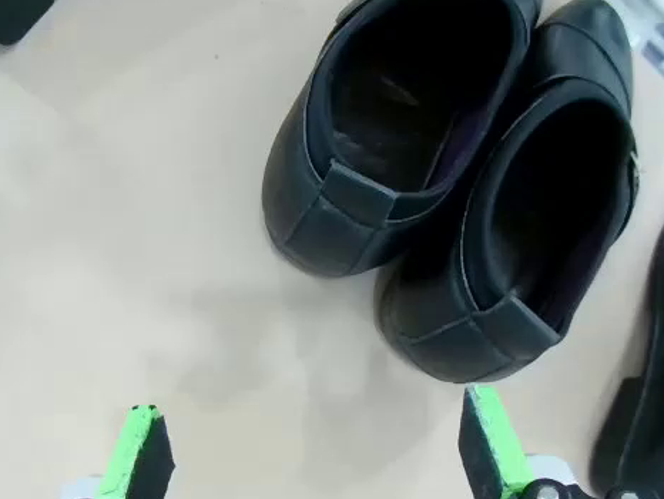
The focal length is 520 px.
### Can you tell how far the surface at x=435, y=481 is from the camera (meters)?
0.247 meters

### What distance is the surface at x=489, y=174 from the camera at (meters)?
0.186 meters

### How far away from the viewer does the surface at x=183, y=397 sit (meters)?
0.231 meters

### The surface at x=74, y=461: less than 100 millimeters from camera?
Nope

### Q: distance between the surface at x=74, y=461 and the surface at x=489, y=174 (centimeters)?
22.8 centimeters

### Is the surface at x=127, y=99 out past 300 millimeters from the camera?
Nope

